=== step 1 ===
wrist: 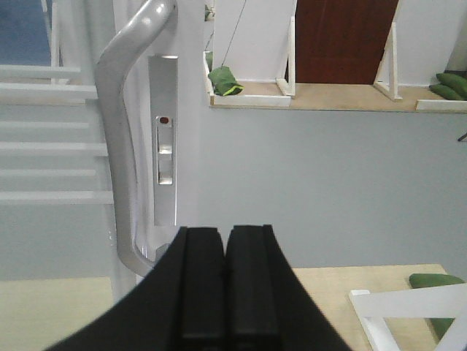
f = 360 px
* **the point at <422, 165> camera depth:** 214 cm
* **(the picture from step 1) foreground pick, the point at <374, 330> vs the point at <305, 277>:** The point at <374, 330>
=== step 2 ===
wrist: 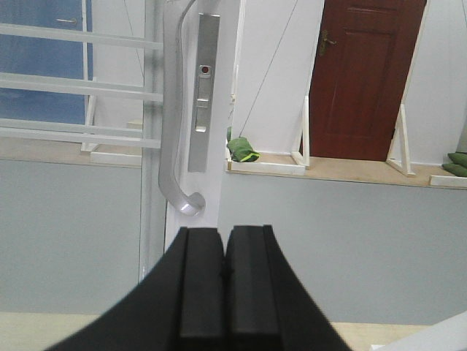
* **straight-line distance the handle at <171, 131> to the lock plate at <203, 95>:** 7 cm
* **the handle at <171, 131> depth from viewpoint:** 47 cm
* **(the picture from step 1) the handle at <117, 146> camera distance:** 33 cm
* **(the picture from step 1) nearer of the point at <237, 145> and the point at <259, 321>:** The point at <259, 321>
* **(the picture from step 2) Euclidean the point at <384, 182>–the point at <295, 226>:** 118 cm
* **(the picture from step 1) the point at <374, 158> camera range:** 217 cm
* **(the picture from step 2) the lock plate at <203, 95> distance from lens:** 50 cm
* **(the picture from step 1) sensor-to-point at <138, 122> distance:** 37 cm
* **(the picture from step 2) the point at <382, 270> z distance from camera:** 174 cm
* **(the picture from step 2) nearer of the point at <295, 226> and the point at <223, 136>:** The point at <223, 136>
